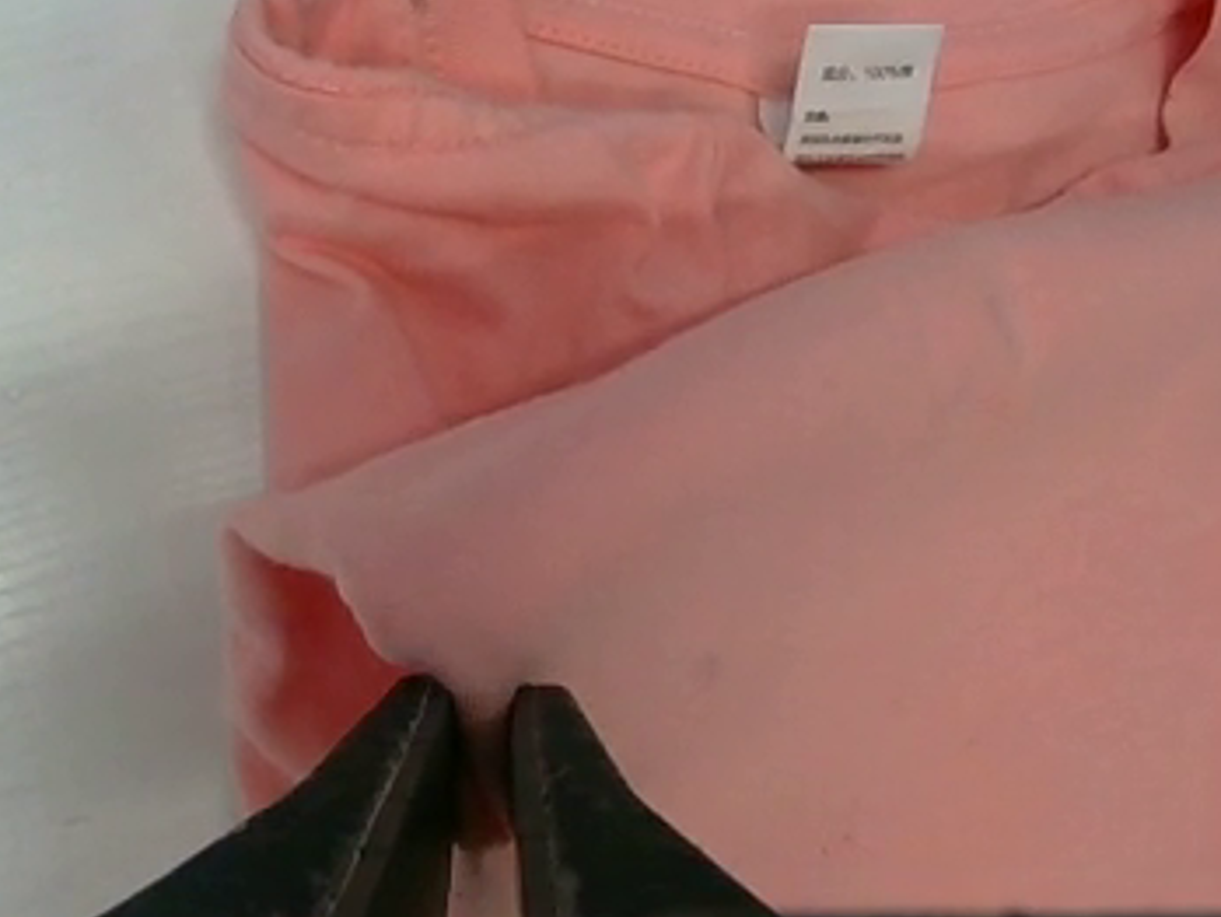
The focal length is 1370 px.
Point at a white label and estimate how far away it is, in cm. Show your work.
Position in the image: (865, 75)
Opposite edges: (864, 26), (864, 162)
Size in pixels = 162 − 26 = 136 px
True size ≈ 2.3 cm
Distance from the camera = focal length × true size / size in pixels = 1370 × 2.3 / 136 = 23.2 cm
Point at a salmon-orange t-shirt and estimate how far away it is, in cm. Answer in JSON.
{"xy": [963, 512], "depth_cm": 21.6}
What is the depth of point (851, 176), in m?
0.24
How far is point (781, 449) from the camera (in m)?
0.20
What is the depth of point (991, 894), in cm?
23.0
